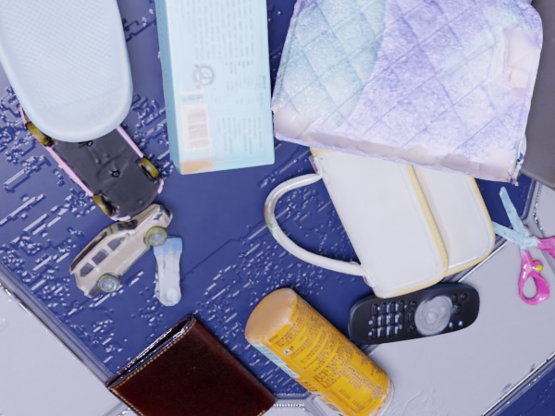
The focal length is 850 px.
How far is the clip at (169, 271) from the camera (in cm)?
69.7
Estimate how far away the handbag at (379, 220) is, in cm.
73.0
